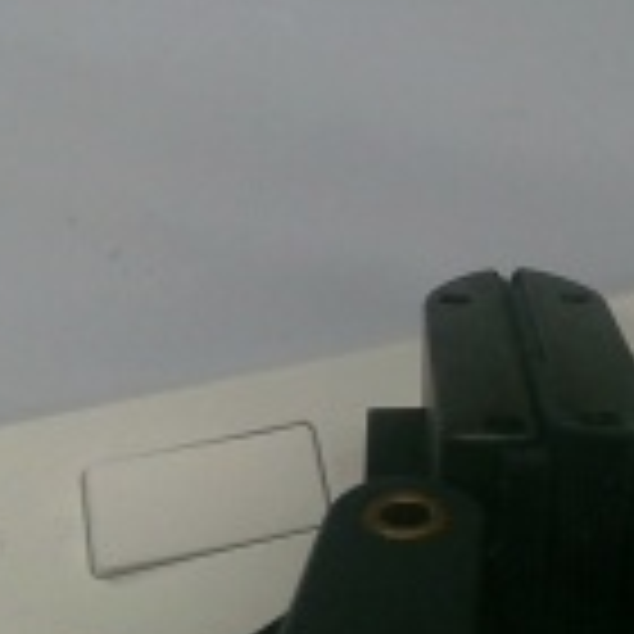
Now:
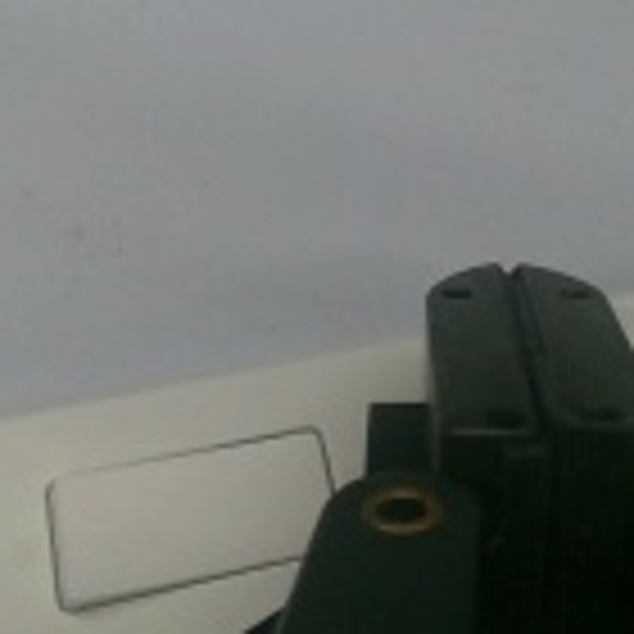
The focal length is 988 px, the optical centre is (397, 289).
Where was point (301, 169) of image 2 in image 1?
[310, 193]
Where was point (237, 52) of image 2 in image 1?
[254, 87]
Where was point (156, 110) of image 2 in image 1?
[182, 143]
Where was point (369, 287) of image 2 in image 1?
[370, 297]
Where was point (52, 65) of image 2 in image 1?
[91, 105]
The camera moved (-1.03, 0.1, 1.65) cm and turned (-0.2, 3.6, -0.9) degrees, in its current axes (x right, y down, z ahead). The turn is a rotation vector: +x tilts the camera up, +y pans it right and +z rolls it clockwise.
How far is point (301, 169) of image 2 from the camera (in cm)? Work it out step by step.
Same point in image 1: (310, 193)
Lens distortion: small
With the camera's turn undone = (310, 193) rotated by (0.2, -3.6, 0.9) degrees = (249, 187)
Parallax in x = 249 - 301 = -52 px
Pixels from centre = 249 - 397 = -148 px
Depth = (focal length × move right - pixels from centre × move ahead) / parallax = (988 × (-1.03) - (-148) × 1.65) / (-52) = (-1017.64 - (-244.2)) / (-52) = -773.44 / (-52) = 14.9 cm
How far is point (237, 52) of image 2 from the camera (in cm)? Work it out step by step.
Same point in image 1: (254, 87)
Lens distortion: small
With the camera's turn undone = (254, 87) rotated by (0.2, -3.6, 0.9) degrees = (193, 78)
Parallax in x = 193 - 237 = -44 px
Pixels from centre = 193 - 397 = -204 px
Depth = (focal length × move right - pixels from centre × move ahead) / parallax = (988 × (-1.03) - (-204) × 1.65) / (-44) = (-1017.64 - (-336.6)) / (-44) = -681.04 / (-44) = 15.5 cm
